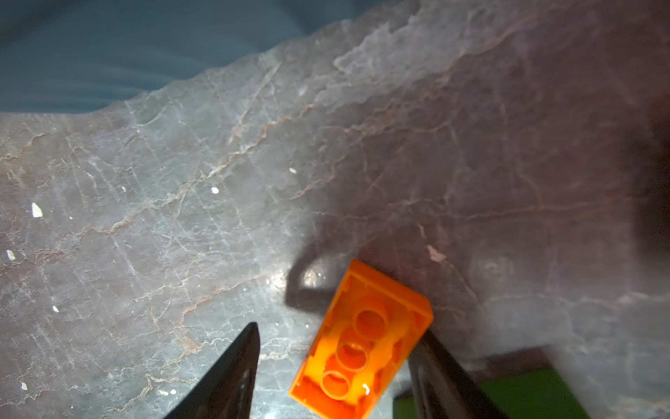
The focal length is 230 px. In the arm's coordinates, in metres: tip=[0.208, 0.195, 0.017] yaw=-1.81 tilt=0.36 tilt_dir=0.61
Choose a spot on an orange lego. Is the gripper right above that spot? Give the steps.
Orange lego: at (378, 319)
Going straight down, the gripper lands at: (332, 339)
Gap right in the image ~ 0.018 m
Gap up in the image ~ 0.016 m
Image right, in the arm's axes = (cos(yaw), sin(yaw)) = (cos(-1.81), sin(-1.81)) = (-0.237, -0.972)
Image up, in the arm's axes = (-sin(yaw), cos(yaw)) = (0.972, -0.237)
Move = gap right * image right + gap up * image up = 0.018 * (-0.237, -0.972) + 0.016 * (0.972, -0.237) = (0.011, -0.021) m
Goal = tip + move = (0.208, 0.195) + (0.011, -0.021) = (0.219, 0.174) m
Length of the move = sqrt(0.011**2 + (-0.021)**2) = 0.024 m
Lined up (within 0.02 m)? 0.024 >= 0.02, so no
